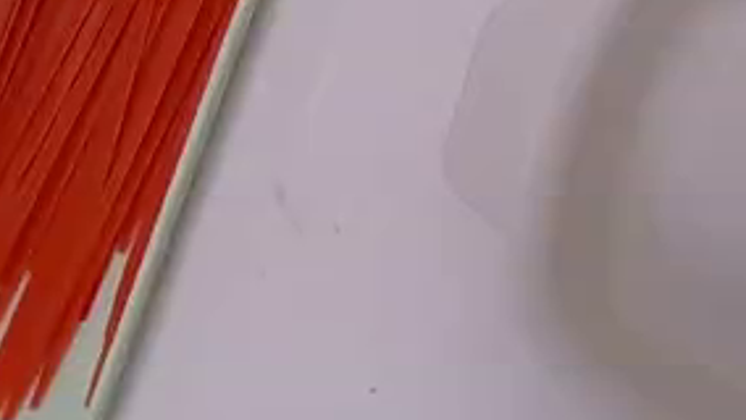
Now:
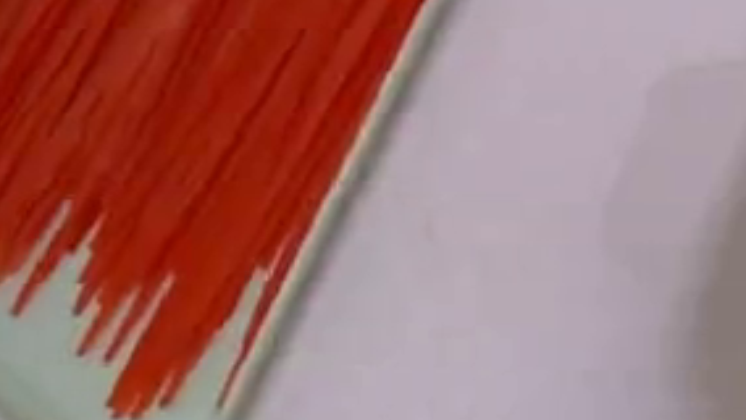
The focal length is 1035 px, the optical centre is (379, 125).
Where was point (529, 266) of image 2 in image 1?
[383, 218]
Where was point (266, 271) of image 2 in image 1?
[123, 256]
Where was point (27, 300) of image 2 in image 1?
out of view
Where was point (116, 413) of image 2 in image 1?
out of view
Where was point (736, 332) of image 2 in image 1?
[589, 258]
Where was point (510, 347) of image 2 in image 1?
[373, 302]
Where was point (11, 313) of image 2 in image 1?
out of view
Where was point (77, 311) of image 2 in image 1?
out of view
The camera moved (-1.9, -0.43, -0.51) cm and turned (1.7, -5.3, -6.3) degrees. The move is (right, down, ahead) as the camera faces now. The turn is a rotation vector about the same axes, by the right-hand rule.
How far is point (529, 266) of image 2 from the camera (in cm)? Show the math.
Same point in image 1: (383, 218)
Lens distortion: small
With the camera's turn undone = (383, 218) rotated by (-1.7, 5.3, 6.3) degrees = (467, 255)
Disparity in x = 467 - 529 = -62 px
Pixels from centre = 467 - 379 = 88 px
Depth = (focal length * move right - pixels from centre * move ahead) / disparity = (1035 * (-1.9) - 88 * (-0.51)) / (-62) = (-1966.5 - (-44.88)) / (-62) = -1921.62 / (-62) = 31.0 cm
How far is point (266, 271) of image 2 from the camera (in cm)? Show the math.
Same point in image 1: (123, 256)
Lens distortion: small
With the camera's turn undone = (123, 256) rotated by (-1.7, 5.3, 6.3) degrees = (207, 261)
Disparity in x = 207 - 266 = -59 px
Pixels from centre = 207 - 379 = -172 px
Depth = (focal length * move right - pixels from centre * move ahead) / disparity = (1035 * (-1.9) - (-172) * (-0.51)) / (-59) = (-1966.5 - 87.72) / (-59) = -2054.22 / (-59) = 34.8 cm
